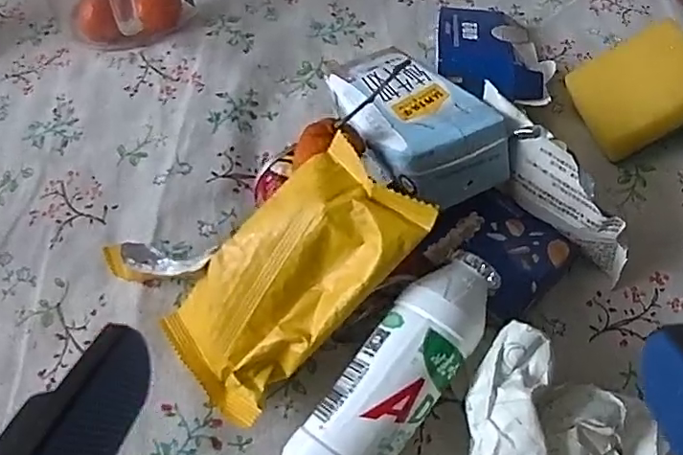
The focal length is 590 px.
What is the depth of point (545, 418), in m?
0.20
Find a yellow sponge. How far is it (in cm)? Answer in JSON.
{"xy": [646, 86], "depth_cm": 32.5}
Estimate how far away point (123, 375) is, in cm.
9.3
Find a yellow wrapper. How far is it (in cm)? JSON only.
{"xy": [301, 273], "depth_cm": 22.4}
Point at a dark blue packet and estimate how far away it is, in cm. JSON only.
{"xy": [516, 259], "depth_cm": 26.6}
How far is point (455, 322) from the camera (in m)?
0.22
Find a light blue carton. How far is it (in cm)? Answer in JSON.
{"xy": [430, 129], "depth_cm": 26.6}
